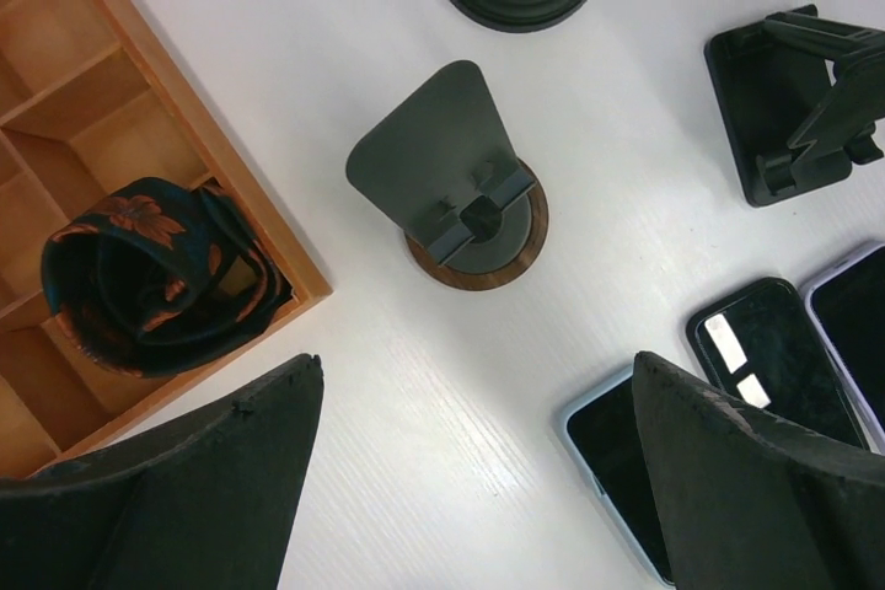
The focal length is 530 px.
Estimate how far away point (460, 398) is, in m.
0.35
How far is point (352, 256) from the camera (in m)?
0.34
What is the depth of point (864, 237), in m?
0.35
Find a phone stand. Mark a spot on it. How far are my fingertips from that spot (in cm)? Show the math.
Where the fingertips would meet: pixel (475, 363), depth ≈ 14.9 cm
Phone stand: pixel (436, 169), depth ≈ 23.7 cm
Ahead = object depth - fingertip depth = 23.7 - 14.9 = 8.8 cm
Right of the fingertips ≈ -1.8 cm
Down from the fingertips ≈ -7.6 cm
Distance = √(ahead² + right² + down²) = √(8.8² + (-1.8)² + (-7.6)²) = 11.8 cm
